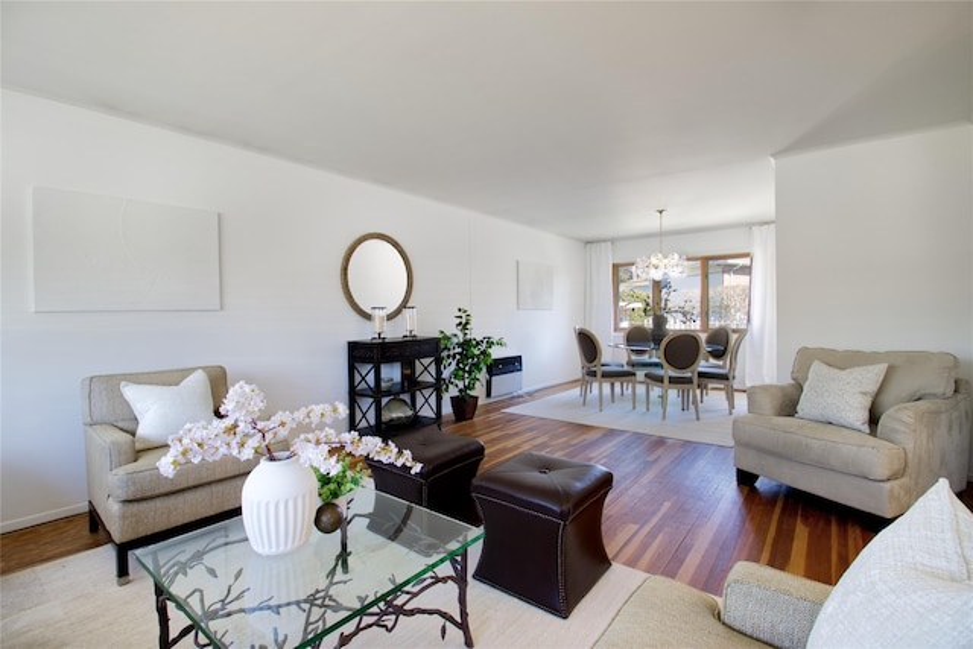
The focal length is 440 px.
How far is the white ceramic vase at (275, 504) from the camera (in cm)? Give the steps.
Opposite edges: (279, 452), (279, 554)
Actual size ~ 32.2 cm
Size in the image = 554 - 452 = 102 px
Depth = focal length * actual size / size in the image = 440 * 32.2 / 102 = 138.9 cm
